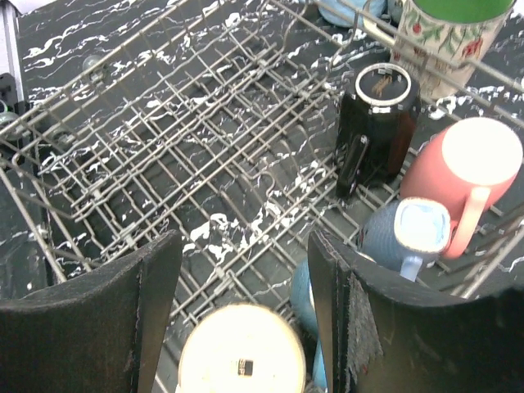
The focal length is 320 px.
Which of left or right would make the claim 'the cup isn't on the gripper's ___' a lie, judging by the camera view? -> Right
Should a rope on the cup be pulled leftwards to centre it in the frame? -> Yes
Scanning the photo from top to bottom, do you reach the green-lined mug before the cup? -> Yes
